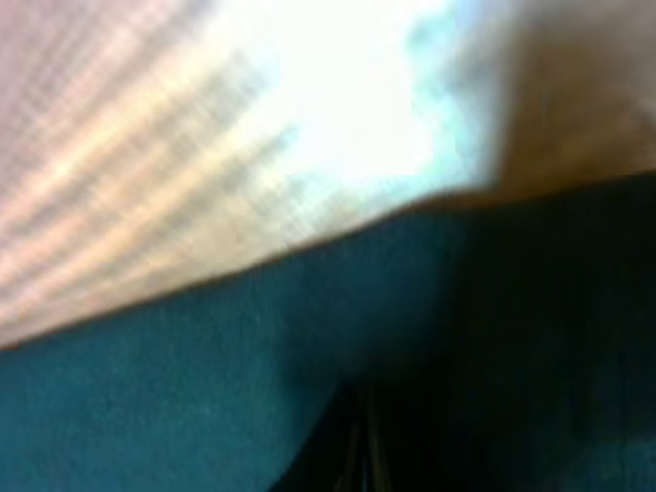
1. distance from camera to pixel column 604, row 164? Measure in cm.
6.7cm
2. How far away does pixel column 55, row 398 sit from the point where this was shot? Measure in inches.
5.0in
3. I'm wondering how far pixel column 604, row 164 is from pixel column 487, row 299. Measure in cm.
3.0cm
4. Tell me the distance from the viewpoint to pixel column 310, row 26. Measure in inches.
2.9in
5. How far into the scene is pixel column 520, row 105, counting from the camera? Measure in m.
0.068m
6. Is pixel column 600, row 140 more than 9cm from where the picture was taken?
nope
